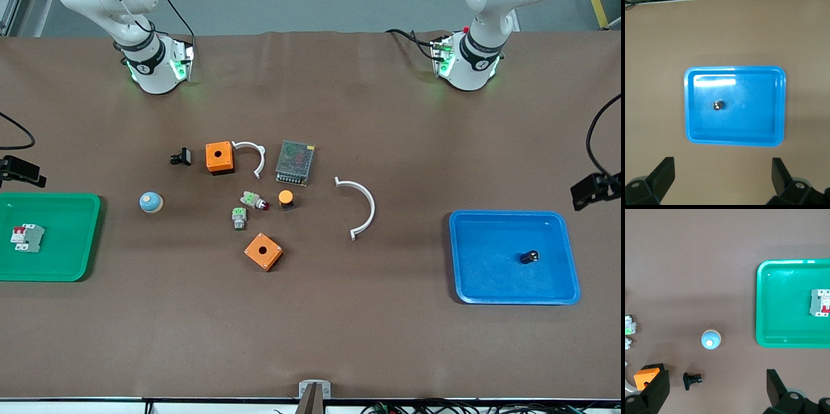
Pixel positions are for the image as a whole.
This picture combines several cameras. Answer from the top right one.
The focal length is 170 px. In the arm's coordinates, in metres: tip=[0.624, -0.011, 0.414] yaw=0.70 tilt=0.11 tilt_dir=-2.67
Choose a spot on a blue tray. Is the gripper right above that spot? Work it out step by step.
Blue tray: pixel (734, 139)
Spot straight below the gripper: (743, 114)
Offset right in the image ≈ -0.032 m
Offset up in the image ≈ -0.085 m
Image right, in the arm's axes = (cos(yaw), sin(yaw)) = (cos(0.70), sin(0.70)) = (0.765, 0.644)
Image up, in the arm's axes = (-sin(yaw), cos(yaw)) = (-0.644, 0.765)
Move = offset right * image right + offset up * image up = -0.032 * (0.765, 0.644) + (-0.085) * (-0.644, 0.765) = (0.030, -0.086) m
Target = tip + move = (0.624, -0.011) + (0.030, -0.086) = (0.654, -0.097) m
Length of the move = sqrt(0.030^2 + (-0.086)^2) = 0.091 m
Lined up (within 0.02 m)? 0.091 >= 0.02, so no
